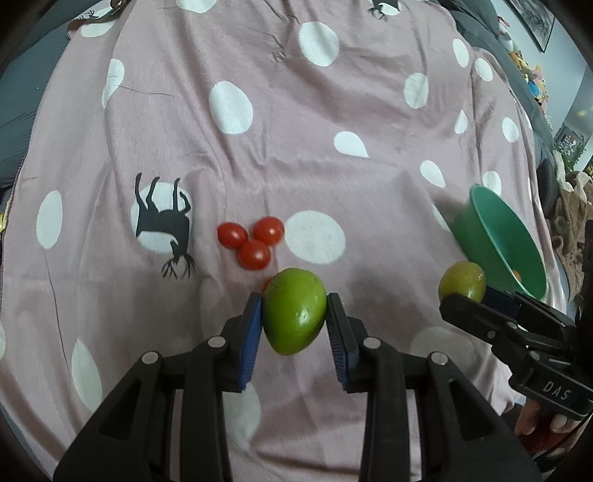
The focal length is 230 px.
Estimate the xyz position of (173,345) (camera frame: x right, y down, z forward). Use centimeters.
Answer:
(-9.9, 8.2, 15.0)

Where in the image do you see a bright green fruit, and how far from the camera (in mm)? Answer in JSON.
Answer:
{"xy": [295, 310], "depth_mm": 102}

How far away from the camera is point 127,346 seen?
0.434 ft

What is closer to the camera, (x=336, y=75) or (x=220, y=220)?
(x=220, y=220)

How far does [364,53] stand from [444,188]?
0.988 ft

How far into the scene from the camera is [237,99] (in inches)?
9.07

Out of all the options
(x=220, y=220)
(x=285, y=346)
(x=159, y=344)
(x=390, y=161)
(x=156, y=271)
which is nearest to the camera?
(x=285, y=346)

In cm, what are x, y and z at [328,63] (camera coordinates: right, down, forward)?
(4.4, -25.1, 24.6)

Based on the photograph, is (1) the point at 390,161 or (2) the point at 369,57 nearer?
(2) the point at 369,57

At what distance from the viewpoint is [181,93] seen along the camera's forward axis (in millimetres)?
196

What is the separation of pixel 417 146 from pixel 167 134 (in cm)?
43.5

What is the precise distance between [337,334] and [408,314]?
0.157m

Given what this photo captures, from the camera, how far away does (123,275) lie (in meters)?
0.165

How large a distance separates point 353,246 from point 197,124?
22.3 cm

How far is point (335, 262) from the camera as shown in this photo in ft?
0.760

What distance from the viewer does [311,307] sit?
0.104 meters

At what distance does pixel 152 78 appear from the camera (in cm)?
17.0

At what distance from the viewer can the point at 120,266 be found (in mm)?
166
